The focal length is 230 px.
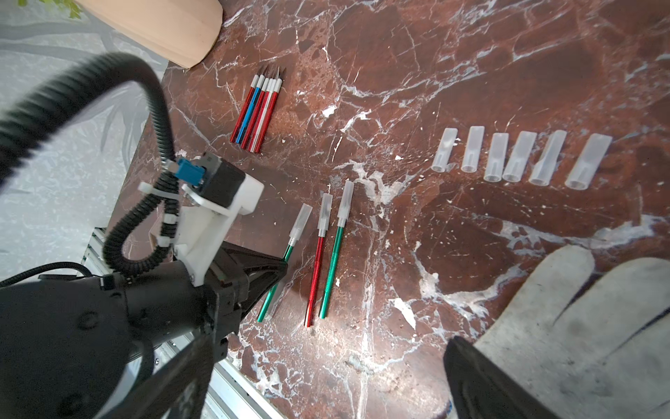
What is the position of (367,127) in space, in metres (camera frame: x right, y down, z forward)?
(0.050, -0.093, 0.281)

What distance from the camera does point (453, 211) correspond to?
0.719 feet

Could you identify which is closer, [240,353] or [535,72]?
[535,72]

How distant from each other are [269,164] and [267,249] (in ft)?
0.38

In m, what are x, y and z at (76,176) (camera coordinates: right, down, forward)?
(-0.603, -0.078, 0.568)

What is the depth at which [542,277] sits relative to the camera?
176 mm

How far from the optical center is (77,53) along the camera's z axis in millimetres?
523

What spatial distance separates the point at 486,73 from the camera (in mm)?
229

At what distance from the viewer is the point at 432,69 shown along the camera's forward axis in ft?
0.84

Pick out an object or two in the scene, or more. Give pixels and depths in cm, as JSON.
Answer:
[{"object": "bare knives", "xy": [257, 112], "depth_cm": 38.2}, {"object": "glove", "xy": [566, 325], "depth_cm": 16.5}]

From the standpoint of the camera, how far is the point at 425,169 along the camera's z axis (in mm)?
239

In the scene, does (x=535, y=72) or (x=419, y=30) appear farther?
(x=419, y=30)

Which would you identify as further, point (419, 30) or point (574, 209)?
point (419, 30)

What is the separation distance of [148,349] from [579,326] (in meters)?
0.30

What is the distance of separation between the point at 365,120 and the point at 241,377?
0.33 metres

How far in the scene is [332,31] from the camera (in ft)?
1.12

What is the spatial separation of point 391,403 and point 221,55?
0.60 meters

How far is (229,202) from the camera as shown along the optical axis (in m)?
0.18
